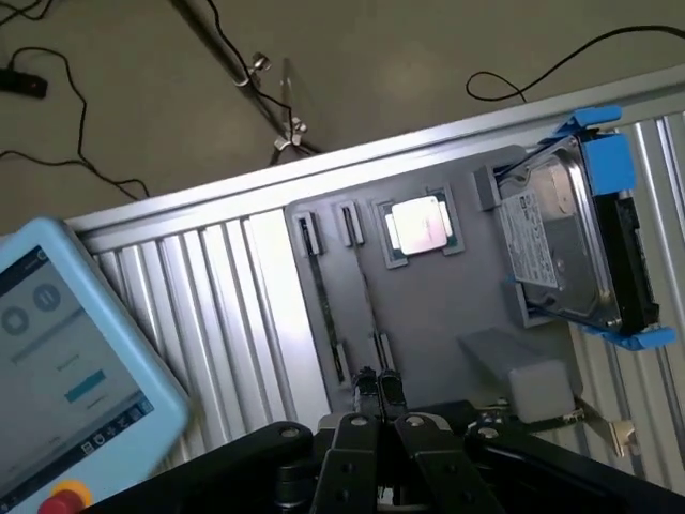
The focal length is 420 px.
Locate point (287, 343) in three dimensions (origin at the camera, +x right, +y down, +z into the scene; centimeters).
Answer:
(-4.7, 7.1, 36.5)

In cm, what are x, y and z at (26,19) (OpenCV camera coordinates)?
(-96.0, -73.7, 127.1)

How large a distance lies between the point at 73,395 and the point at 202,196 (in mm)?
196

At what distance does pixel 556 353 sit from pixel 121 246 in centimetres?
38.5

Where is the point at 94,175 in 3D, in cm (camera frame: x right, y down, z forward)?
(-74.4, -26.1, 125.8)

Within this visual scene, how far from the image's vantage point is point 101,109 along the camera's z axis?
4.123ft

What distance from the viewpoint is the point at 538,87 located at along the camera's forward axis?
118.7cm

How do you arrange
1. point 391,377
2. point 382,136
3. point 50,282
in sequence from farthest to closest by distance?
point 382,136, point 50,282, point 391,377

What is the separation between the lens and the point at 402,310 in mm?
350

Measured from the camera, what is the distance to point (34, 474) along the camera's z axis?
1.137ft

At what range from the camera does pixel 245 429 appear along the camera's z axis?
1.214 ft

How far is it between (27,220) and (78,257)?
1.20 m

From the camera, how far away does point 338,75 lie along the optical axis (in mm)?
1218

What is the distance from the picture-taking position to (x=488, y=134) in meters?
0.35

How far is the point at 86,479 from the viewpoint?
339 mm

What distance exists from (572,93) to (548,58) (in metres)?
1.03

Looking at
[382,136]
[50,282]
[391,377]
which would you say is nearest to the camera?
[391,377]

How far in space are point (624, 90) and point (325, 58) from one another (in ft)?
3.36

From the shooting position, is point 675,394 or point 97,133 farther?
point 97,133

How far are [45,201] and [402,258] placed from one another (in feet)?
4.40

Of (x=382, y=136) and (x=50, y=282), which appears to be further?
(x=382, y=136)

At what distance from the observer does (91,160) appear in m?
1.26

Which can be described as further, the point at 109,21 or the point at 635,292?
the point at 109,21
